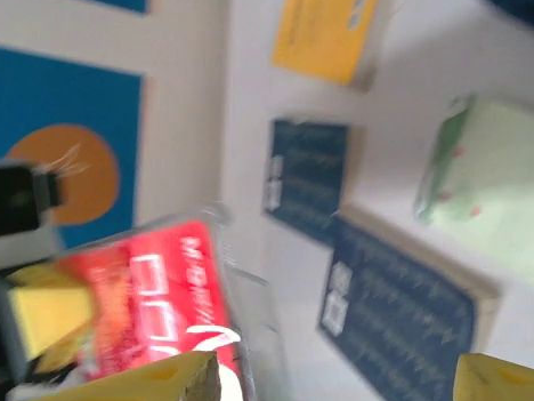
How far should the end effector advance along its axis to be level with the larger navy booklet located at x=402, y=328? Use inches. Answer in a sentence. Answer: The approach depth from the fingertips to the larger navy booklet located at x=402, y=328 is about 8 inches.
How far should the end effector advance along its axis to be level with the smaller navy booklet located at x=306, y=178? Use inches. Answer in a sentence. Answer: The approach depth from the fingertips to the smaller navy booklet located at x=306, y=178 is about 16 inches.
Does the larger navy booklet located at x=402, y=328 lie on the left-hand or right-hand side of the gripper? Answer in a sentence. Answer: Relative to the end effector, the larger navy booklet located at x=402, y=328 falls on the right.
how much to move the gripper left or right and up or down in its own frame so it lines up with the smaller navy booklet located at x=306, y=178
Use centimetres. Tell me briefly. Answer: Move 3 centimetres left and 12 centimetres down.
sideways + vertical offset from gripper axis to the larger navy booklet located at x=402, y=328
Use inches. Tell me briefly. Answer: You'd move 2 inches right and 7 inches down.
